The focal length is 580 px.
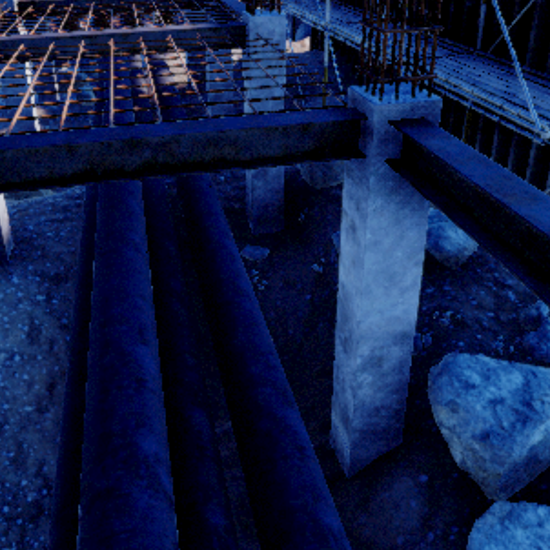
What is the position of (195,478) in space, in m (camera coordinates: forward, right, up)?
(5.21, -0.69, -1.63)

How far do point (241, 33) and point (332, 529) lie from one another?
731 cm

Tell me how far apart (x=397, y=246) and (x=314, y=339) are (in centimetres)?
406

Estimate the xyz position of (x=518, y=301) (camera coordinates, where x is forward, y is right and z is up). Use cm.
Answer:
(855, 333, -27)

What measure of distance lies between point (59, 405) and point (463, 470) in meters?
5.33

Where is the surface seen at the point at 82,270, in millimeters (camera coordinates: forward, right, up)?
(7887, -2642, 111)

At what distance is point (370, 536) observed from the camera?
6.48 m

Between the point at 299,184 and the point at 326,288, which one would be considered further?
the point at 299,184

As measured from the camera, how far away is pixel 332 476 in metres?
7.37

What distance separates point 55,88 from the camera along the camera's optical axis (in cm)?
1779

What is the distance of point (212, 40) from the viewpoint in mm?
9081

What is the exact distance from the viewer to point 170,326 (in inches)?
268

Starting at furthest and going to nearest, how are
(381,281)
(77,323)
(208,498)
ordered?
(77,323), (381,281), (208,498)

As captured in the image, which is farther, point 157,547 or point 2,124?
point 2,124

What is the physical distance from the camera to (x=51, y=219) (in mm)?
11438

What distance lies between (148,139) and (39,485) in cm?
484

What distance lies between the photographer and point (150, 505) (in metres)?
4.27

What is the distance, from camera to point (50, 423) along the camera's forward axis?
8.17m

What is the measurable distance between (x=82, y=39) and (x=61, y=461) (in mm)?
6299

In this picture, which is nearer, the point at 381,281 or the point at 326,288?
the point at 381,281

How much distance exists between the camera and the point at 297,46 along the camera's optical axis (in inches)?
807

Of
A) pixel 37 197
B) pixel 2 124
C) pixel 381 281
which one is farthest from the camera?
pixel 2 124

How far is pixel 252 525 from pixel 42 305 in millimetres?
4716
